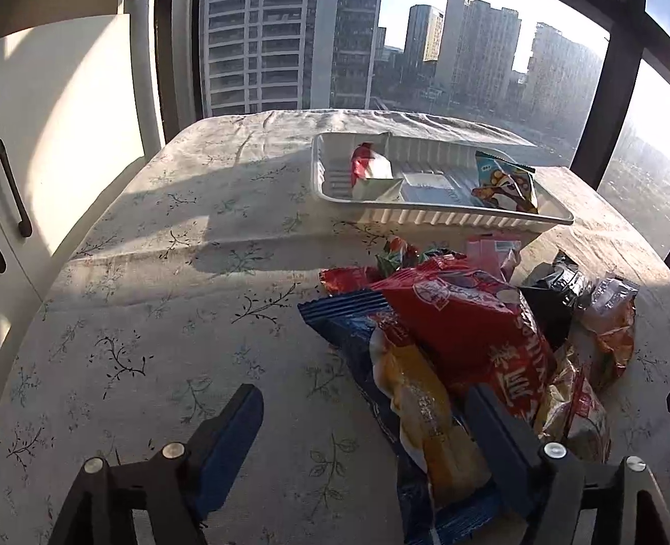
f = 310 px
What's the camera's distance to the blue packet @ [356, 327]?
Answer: About 5.2 inches.
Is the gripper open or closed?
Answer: Open
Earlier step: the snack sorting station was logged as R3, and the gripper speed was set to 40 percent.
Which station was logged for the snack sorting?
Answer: The snack sorting station was logged as R3.
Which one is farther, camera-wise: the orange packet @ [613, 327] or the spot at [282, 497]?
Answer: The more distant is the orange packet @ [613, 327].
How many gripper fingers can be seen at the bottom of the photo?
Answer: There are two gripper fingers.
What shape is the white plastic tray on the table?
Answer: Rectangular with rounded corners
